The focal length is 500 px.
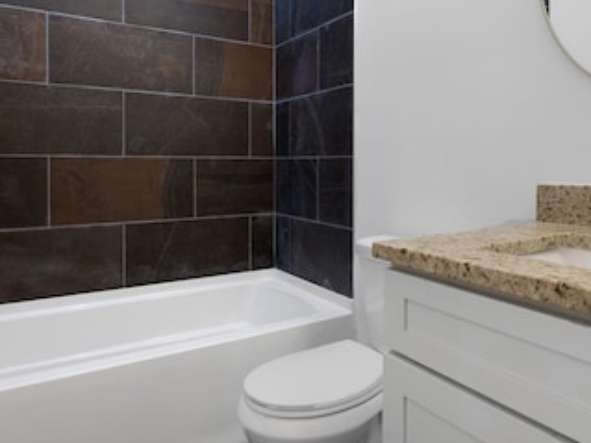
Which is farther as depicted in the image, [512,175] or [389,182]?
[389,182]

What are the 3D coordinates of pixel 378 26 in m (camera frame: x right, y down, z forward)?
(0.33, -0.78, 1.91)

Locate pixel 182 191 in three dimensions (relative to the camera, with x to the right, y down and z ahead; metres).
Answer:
(-0.52, -0.16, 2.56)

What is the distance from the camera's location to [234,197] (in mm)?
2672

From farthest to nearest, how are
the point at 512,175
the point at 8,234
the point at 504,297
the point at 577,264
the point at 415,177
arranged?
the point at 8,234 > the point at 415,177 > the point at 512,175 > the point at 577,264 > the point at 504,297

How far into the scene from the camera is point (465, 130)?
154 centimetres

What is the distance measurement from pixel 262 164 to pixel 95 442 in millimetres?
1426

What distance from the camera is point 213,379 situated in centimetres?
194

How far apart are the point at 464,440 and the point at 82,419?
1.32m

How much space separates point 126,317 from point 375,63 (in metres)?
1.55

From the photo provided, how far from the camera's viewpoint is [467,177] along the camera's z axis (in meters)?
1.55

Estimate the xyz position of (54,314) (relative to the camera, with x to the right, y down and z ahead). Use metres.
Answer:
(-0.95, 0.36, 2.34)

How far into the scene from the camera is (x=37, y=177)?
2325 mm

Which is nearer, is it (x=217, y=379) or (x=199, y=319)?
(x=217, y=379)

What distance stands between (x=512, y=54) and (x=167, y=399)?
158cm

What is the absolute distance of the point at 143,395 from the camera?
6.04 ft

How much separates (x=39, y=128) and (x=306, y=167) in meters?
1.13

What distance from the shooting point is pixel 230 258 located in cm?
270

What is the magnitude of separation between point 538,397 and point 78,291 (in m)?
2.14

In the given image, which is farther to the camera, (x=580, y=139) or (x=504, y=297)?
(x=580, y=139)

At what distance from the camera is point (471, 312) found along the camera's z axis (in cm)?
80

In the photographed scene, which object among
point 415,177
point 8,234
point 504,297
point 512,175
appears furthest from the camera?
point 8,234

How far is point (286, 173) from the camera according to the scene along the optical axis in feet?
8.69
